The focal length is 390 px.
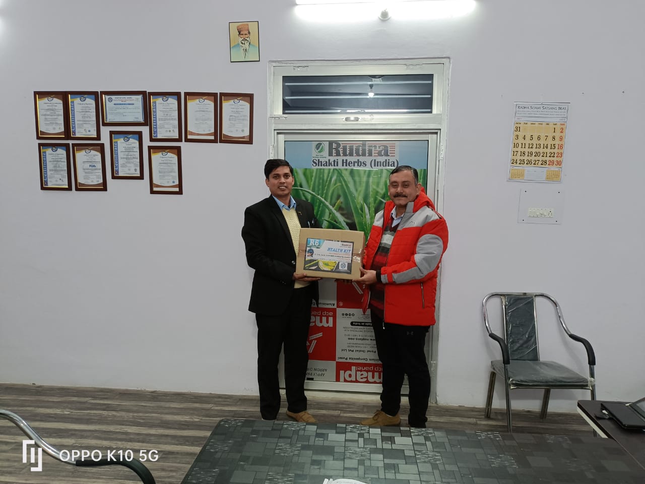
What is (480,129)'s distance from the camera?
2576 mm

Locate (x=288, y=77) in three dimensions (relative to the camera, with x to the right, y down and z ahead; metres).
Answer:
(-0.23, -1.14, 2.71)

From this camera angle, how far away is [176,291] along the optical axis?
2926 millimetres

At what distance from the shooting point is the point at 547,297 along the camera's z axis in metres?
2.64

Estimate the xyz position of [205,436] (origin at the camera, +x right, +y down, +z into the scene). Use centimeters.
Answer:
(-71, 119, 239)

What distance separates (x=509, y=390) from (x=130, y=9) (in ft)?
11.9

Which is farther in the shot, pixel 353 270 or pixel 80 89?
pixel 80 89

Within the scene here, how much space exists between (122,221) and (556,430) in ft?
10.8

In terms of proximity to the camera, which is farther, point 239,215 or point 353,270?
point 239,215

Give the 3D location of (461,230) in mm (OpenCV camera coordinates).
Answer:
(945, -81, 2654)

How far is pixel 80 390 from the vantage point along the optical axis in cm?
297

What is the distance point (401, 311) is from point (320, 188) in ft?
3.47

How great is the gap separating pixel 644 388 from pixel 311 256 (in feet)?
8.06

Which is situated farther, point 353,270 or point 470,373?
point 470,373

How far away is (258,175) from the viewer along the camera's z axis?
2750 millimetres

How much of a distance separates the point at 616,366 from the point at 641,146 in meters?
1.47

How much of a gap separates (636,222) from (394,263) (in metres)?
1.68

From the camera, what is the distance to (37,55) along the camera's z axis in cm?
280

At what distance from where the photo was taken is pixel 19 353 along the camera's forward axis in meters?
3.07

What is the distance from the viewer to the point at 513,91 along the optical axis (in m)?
2.53

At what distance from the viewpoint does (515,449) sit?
1235mm
